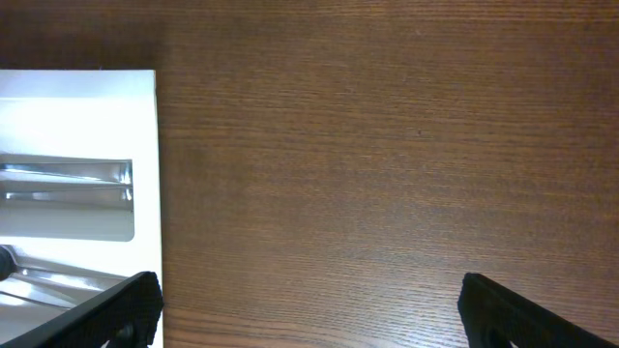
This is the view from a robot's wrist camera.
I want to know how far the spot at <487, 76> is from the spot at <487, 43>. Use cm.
2.5 cm.
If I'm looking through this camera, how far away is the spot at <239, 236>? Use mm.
259 mm.
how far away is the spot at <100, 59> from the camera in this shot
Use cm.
25.9 cm.
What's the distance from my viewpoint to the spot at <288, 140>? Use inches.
9.9 in.
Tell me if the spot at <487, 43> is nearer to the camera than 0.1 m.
No.
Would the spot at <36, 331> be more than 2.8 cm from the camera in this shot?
Yes.
